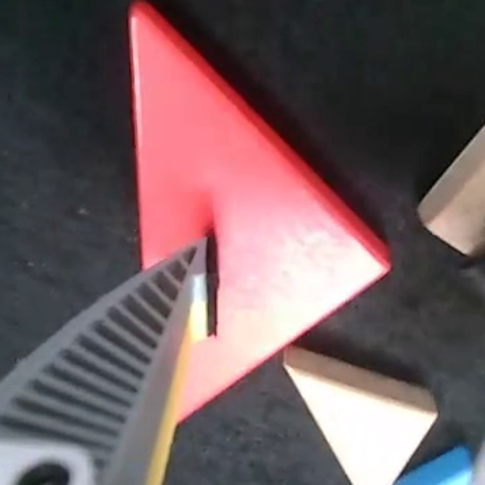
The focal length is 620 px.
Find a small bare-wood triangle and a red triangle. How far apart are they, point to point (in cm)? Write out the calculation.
Small bare-wood triangle: at (367, 415), depth ≈ 12.8 cm
Red triangle: at (246, 184), depth ≈ 11.5 cm
Difference across the image ≈ 5.4 cm
Depth difference = 12.8 - 11.5 = 1.3 cm
Distance = √(difference across the image² + depth difference²) = √(5.4² + 1.3²) = 5.6 cm
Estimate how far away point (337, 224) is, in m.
0.117
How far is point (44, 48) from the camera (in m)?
0.113
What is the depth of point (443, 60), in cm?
10.9
